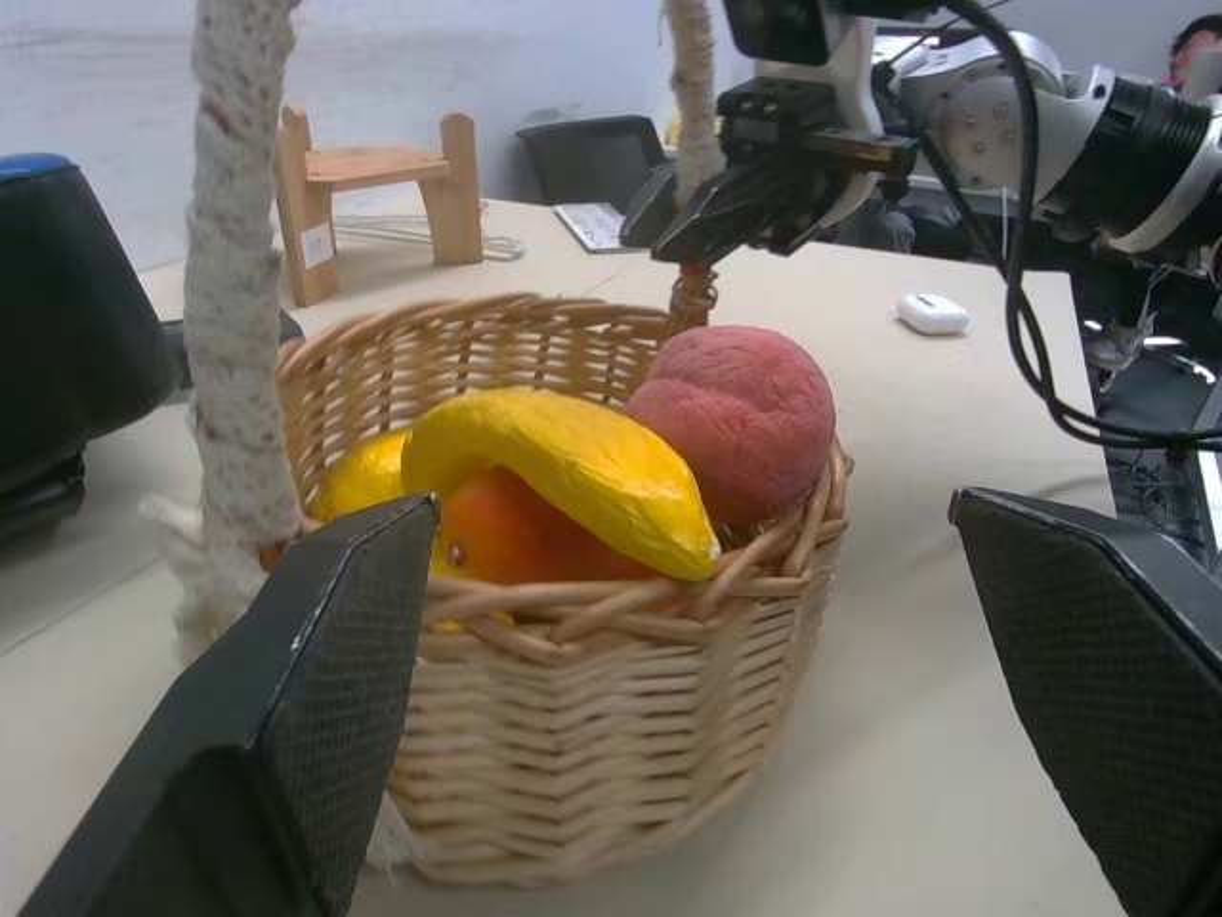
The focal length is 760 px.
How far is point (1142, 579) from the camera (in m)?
0.07
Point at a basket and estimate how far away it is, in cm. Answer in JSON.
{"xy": [575, 736], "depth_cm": 18.1}
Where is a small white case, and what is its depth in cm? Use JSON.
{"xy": [927, 314], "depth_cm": 57.5}
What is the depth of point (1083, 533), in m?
0.07
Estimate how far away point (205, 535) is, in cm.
15.6
